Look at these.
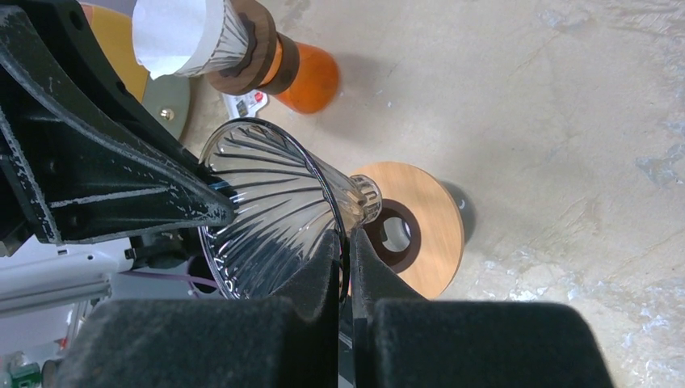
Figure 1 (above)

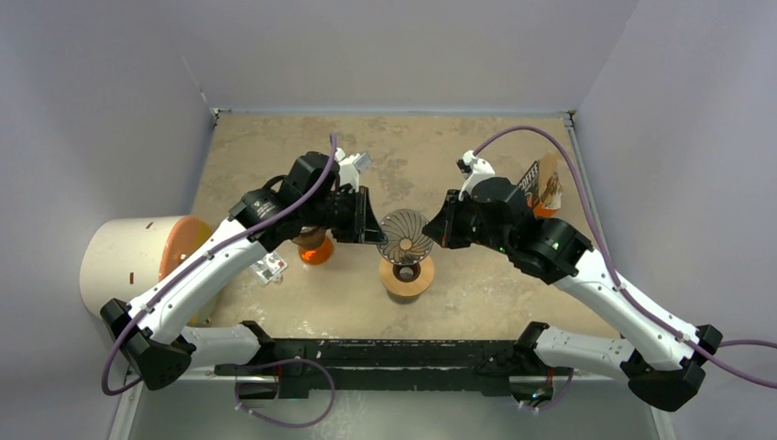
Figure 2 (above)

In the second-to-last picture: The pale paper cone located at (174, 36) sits 11.5 inches from the camera.
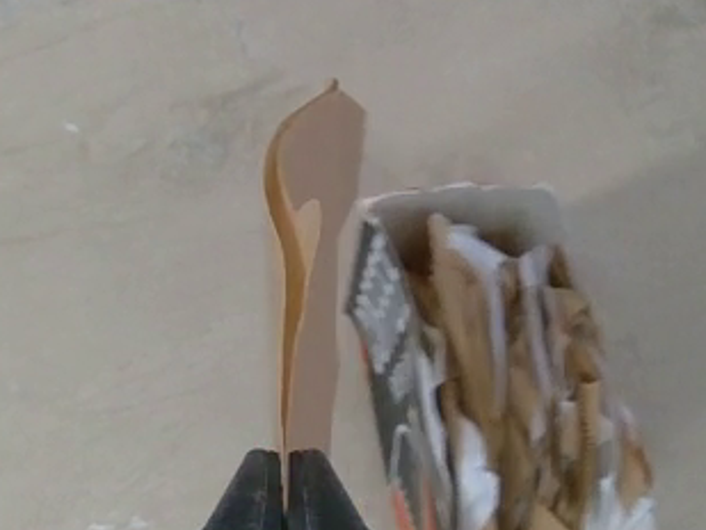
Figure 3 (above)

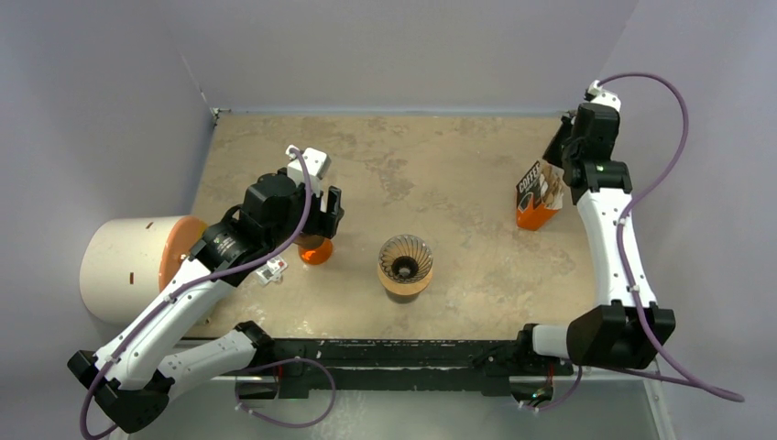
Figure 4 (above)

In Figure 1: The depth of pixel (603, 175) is 12.8 inches.
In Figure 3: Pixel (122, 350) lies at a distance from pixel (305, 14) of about 6.8 inches.
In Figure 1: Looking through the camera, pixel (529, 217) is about 14.0 inches away.
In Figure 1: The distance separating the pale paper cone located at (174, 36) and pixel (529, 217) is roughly 14.6 inches.
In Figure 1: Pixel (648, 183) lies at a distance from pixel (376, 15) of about 13.5 inches.
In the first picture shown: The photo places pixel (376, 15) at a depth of 17.3 inches.
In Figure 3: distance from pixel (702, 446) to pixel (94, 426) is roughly 10.1 inches
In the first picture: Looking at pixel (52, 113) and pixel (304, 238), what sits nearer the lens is pixel (52, 113).
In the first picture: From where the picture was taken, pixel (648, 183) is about 12.1 inches away.
